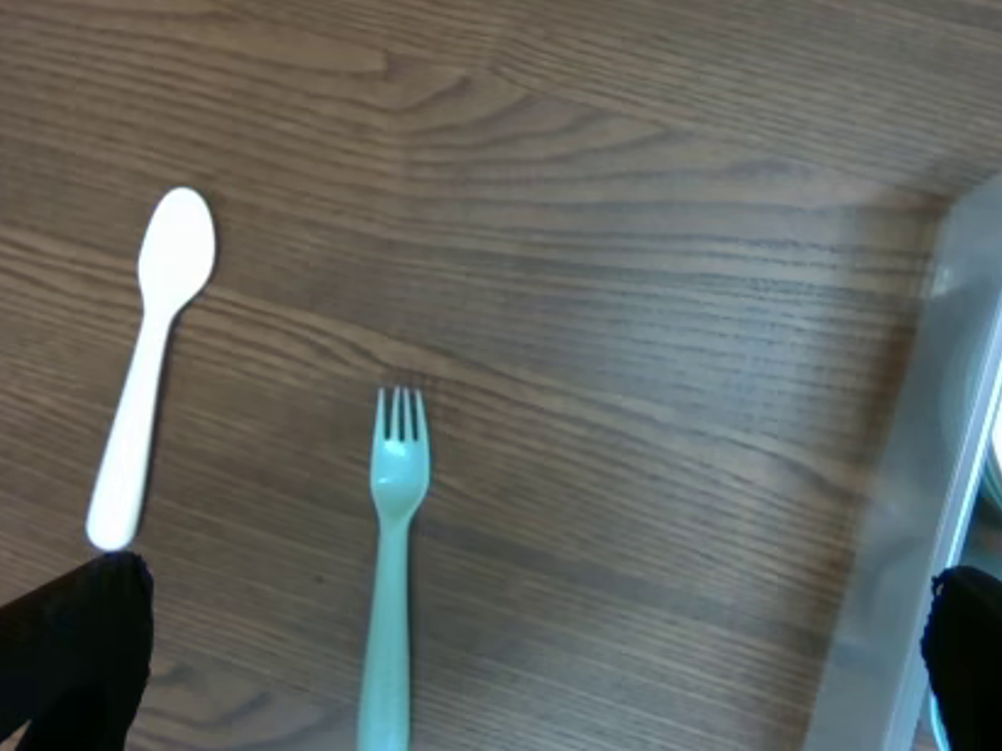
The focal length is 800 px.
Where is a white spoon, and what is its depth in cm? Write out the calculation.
Position in the image: (179, 242)
Edge pixels: (94, 541), (195, 193)
Apparent size = sqrt((195 - 94)^2 + (541 - 193)^2) = 362 px
Actual size: about 15.7 cm
Distance = focal length * actual size / apparent size = 800 * 15.7 / 362 = 34.7 cm
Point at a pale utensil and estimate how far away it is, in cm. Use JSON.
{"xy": [401, 447], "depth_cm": 33.8}
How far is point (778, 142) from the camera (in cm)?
34.9
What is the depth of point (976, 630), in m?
0.085
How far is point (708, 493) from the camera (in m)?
0.339
